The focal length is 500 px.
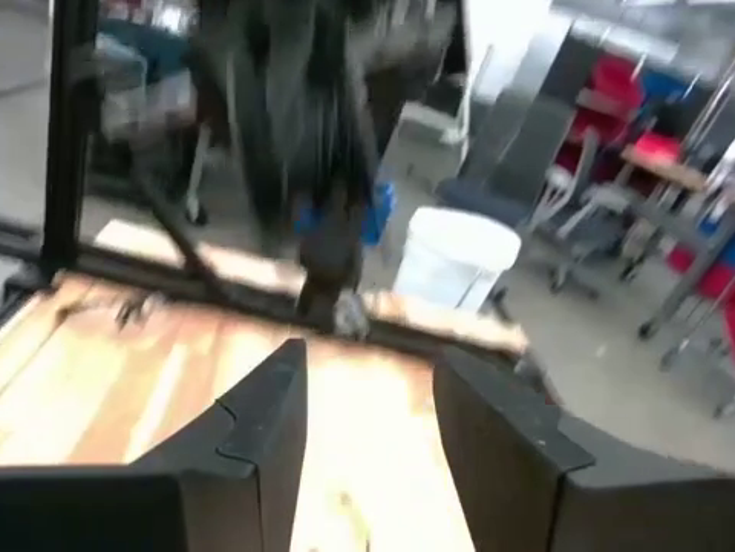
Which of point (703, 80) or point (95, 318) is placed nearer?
point (95, 318)

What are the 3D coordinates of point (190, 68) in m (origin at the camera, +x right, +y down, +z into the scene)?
(-0.077, -0.090, 0.210)

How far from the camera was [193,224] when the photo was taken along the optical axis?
8.196ft

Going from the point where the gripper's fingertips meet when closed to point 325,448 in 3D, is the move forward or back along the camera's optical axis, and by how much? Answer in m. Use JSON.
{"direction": "forward", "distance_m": 0.426}

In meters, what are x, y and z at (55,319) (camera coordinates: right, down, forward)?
(-0.371, 0.052, 0.559)

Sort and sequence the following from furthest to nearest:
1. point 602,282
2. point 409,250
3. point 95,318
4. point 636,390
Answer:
1. point 602,282
2. point 636,390
3. point 409,250
4. point 95,318

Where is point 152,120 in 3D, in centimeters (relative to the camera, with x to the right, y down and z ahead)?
(-10.5, -7.6, 23.4)

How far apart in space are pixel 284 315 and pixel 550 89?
13.552ft

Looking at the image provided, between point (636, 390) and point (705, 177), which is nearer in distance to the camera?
point (636, 390)

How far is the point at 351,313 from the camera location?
72.0 cm

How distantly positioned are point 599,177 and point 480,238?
2.51 meters

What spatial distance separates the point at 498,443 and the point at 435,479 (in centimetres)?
52.1

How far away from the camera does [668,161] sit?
12.241 ft

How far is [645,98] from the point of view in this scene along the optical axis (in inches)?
166.98

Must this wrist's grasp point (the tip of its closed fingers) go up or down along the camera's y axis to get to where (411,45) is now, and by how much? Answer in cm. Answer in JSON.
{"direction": "up", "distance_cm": 13.0}

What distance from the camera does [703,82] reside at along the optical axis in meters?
4.56

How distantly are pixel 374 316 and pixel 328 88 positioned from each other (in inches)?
23.55

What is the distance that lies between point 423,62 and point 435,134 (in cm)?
503.2

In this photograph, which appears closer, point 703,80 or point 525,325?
point 525,325

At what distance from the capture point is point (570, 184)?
108.95 inches

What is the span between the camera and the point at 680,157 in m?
3.87

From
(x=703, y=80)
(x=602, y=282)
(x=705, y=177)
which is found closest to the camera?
(x=705, y=177)

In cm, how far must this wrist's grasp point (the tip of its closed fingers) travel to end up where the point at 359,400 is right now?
53.3

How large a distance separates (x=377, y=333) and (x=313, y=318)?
0.342ft

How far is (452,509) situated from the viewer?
1.722 ft

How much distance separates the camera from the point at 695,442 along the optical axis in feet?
7.81

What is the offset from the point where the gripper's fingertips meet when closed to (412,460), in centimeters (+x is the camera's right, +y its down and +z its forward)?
(4.9, 19.0, 45.7)
